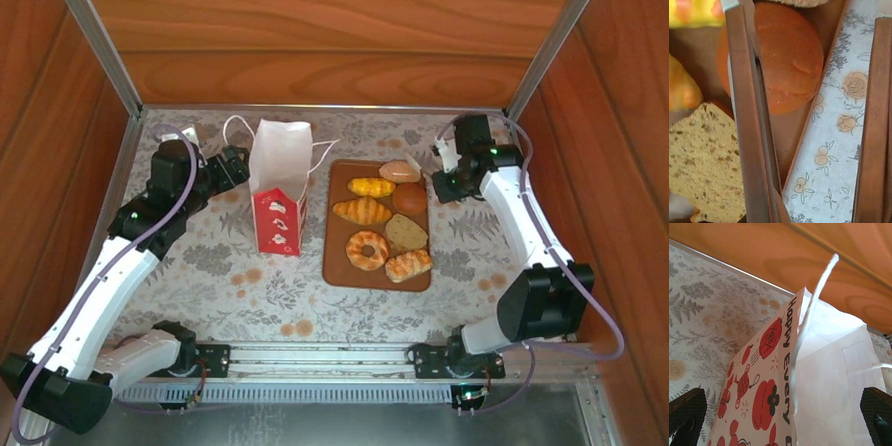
The z-distance from the camera to the round bun at (786,56) is 21 cm.
Of pixel (750,51) and pixel (824,186), nearest the camera position is pixel (750,51).
Between pixel (721,188) and pixel (878,54), the more distant from the lens is pixel (721,188).
By my estimate, pixel (679,198) is 26 cm from the camera.
The distance from the camera to pixel (679,204) is 26 cm.
The distance separating the round bun at (786,56) and pixel (878,54) is roughly 13 cm.
